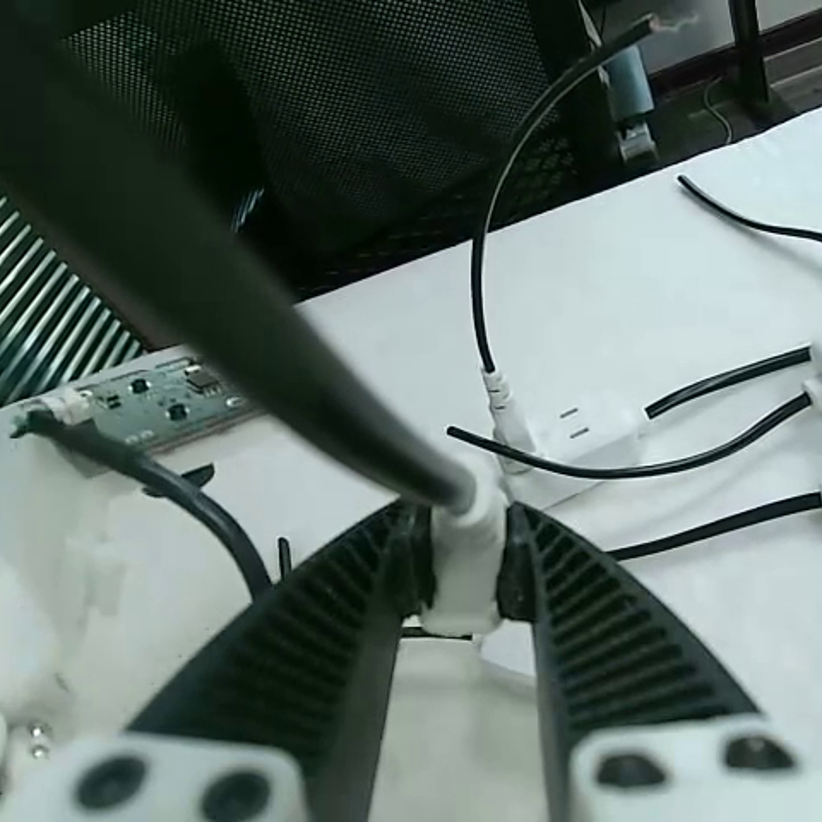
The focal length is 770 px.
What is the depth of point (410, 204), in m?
0.73
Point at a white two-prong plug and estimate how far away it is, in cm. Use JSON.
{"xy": [461, 581], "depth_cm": 12.6}
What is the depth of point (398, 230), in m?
0.75
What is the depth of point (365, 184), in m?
0.71
